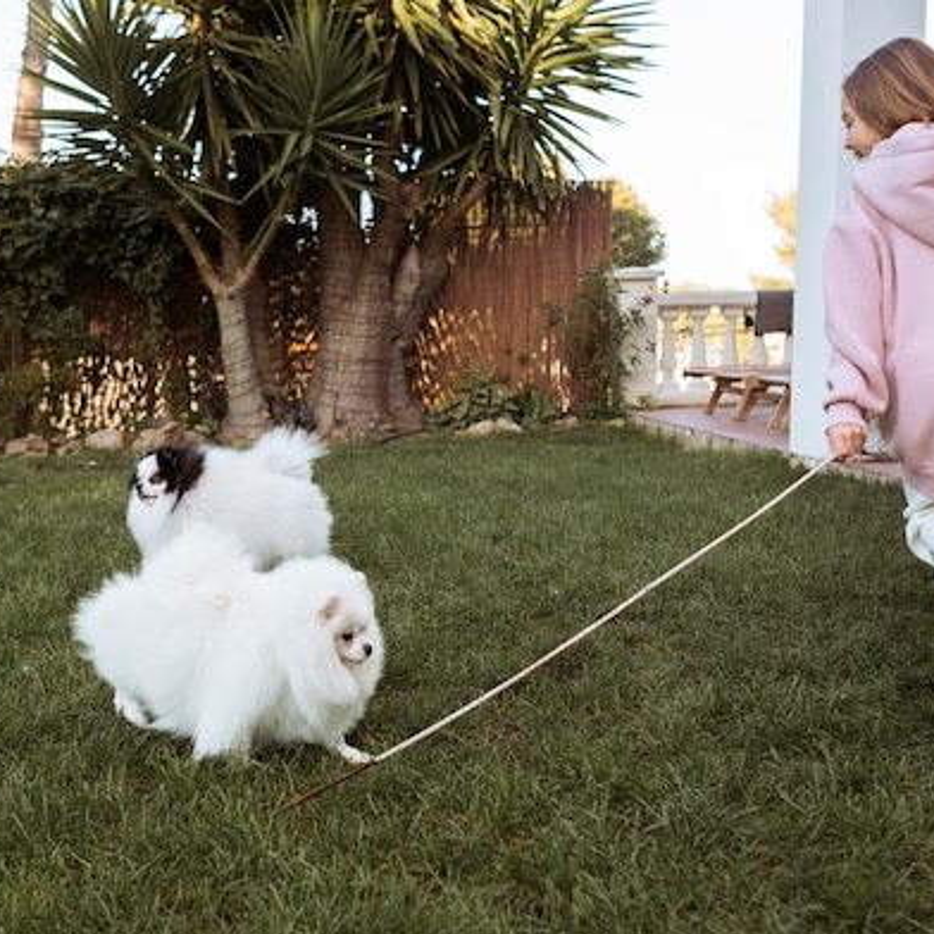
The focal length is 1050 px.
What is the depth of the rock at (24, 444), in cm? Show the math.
Edge pixels: (4, 447), (49, 448)
True size ≈ 36.4 cm
Apparent size = √((49 − 4)² + (448 − 447)²) = 45 px
Depth = focal length × true size / apparent size = 1050 × 36.4 / 45 = 849.3 cm
